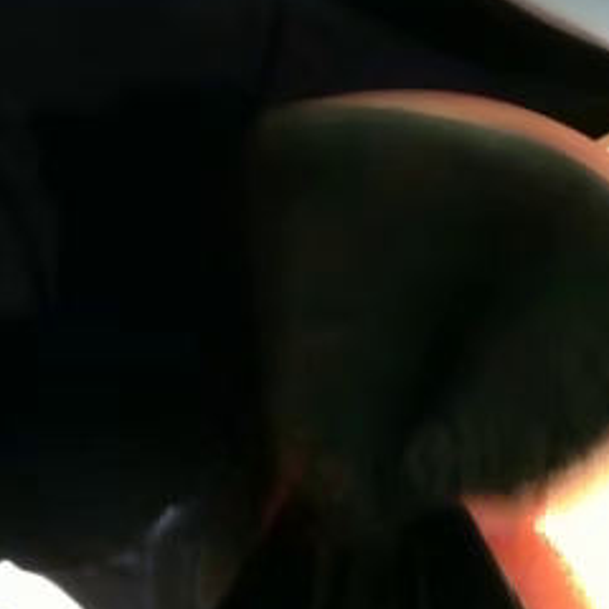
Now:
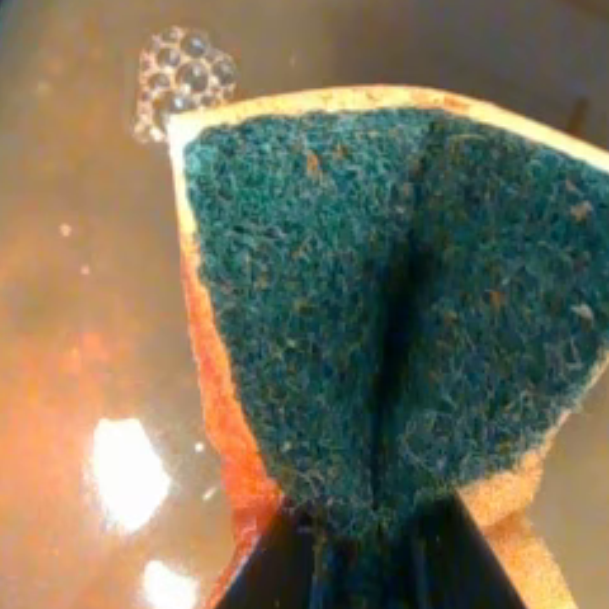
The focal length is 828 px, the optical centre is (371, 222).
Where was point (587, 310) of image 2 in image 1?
moved
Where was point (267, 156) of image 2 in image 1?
moved
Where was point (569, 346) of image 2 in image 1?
moved
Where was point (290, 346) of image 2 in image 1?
moved
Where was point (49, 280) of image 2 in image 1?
out of view
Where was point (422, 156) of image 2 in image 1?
moved
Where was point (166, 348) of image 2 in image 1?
out of view
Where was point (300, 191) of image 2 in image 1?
moved
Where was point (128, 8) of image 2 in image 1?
out of view
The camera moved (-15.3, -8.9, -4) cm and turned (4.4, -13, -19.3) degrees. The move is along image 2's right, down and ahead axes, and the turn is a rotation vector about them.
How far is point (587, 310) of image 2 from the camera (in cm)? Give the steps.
In image 1: it moved, so can't triangulate
Estimated depth ≈ 8.8 cm
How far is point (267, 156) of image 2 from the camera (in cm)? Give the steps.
In image 1: it moved, so can't triangulate
Estimated depth ≈ 8.6 cm
